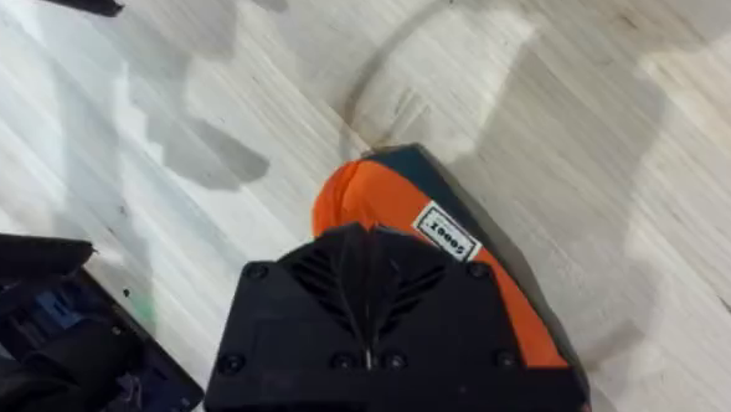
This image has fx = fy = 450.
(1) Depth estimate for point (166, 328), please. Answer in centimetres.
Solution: 40.9 cm
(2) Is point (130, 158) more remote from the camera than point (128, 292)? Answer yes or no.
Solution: No
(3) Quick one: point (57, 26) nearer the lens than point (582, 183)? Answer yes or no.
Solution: No
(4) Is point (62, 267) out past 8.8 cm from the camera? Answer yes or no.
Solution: Yes
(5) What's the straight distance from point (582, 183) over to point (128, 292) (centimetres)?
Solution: 38.0 cm
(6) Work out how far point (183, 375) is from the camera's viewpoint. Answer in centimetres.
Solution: 41.8 cm
